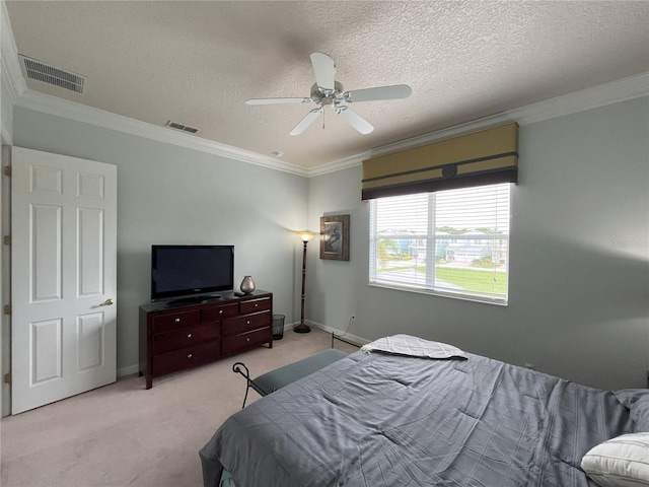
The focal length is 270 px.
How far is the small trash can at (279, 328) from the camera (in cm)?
409.6
